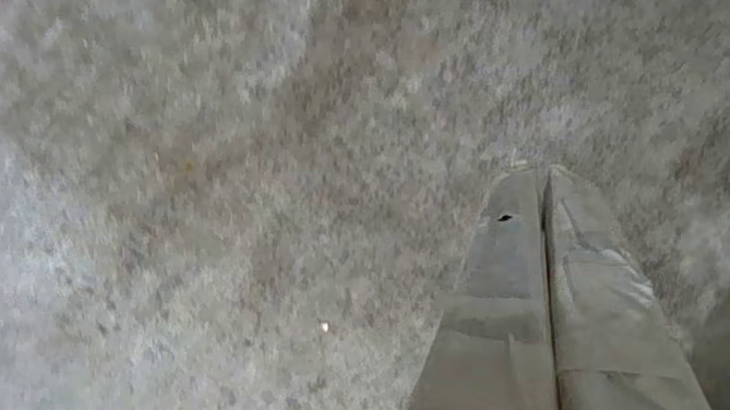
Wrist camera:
- distance camera the point at (394, 169)
(in cm) Leave out the unit.
= 52.2
- Order the point at (36, 117) and the point at (687, 147) by distance to the camera: which is closest?
= point at (687, 147)
- Along the viewing direction, how far away is the point at (355, 239)? (in cm) Leave out the unit.
= 53.4
- Estimate the distance from the camera to the point at (375, 384). (in cm) Leave out the unit.
= 54.7
- How far does the camera sit from the point at (654, 222)? (in cm) Leave out the unit.
= 49.6
- The point at (375, 384) from the point at (394, 169), distance? (in cm) Leave out the unit.
= 16.7
- Where along the depth axis is the point at (459, 118), counting from the camera? (in cm) Leave out the unit.
= 51.0
